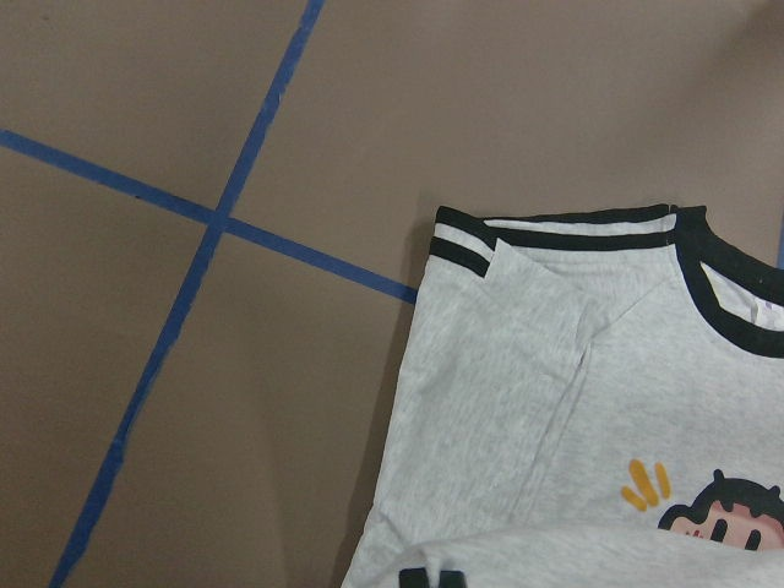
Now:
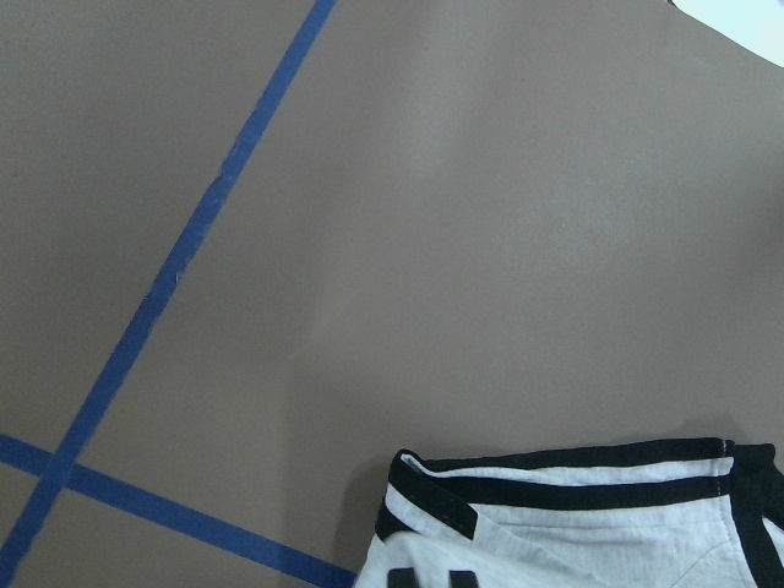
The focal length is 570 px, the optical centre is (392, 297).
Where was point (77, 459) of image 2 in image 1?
[230, 214]
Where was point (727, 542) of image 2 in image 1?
[673, 276]
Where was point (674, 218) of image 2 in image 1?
[633, 54]
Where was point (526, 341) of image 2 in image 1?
[524, 141]
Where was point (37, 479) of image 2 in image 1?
[206, 226]
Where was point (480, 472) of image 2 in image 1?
[496, 223]
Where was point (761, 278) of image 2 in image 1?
[701, 97]
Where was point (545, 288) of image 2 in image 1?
[537, 104]
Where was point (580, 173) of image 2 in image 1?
[559, 21]
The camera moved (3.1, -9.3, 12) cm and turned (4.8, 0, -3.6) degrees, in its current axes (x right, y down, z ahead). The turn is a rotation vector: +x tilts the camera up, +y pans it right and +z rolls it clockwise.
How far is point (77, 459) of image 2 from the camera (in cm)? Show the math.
Same point in image 1: (230, 214)
Lens distortion: small
Corrected for the turn = (230, 214) rotated by (-4.8, 0, 3.6) degrees = (236, 252)
Disparity in y = 252 - 459 = -207 px
Pixels from centre = 252 - 297 = -45 px
Depth = (focal length * move down - pixels from centre * move ahead) / disparity = (570 * (-9.3) - (-45) * 12) / (-207) = (-5301 - (-540)) / (-207) = -4761 / (-207) = 23.0 cm
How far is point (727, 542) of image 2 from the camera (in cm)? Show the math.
Same point in image 1: (673, 276)
Lens distortion: small
Corrected for the turn = (673, 276) rotated by (-4.8, 0, 3.6) degrees = (673, 341)
Disparity in y = 341 - 542 = -201 px
Pixels from centre = 341 - 297 = 44 px
Depth = (focal length * move down - pixels from centre * move ahead) / disparity = (570 * (-9.3) - 44 * 12) / (-201) = (-5301 - 528) / (-201) = -5829 / (-201) = 29.0 cm
